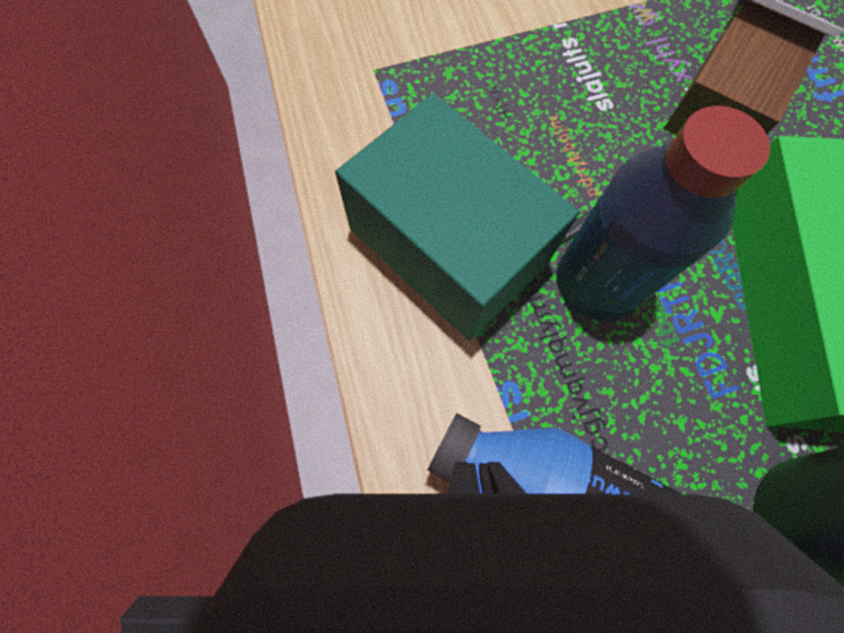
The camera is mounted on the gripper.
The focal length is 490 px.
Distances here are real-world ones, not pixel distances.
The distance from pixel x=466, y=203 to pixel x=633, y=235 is 7.7 cm.
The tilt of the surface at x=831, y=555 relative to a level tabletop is 88°.
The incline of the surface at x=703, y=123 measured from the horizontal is 0°.
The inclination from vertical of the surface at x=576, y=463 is 58°.
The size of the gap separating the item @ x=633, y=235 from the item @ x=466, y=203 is 0.5 cm.
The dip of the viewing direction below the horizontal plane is 71°.
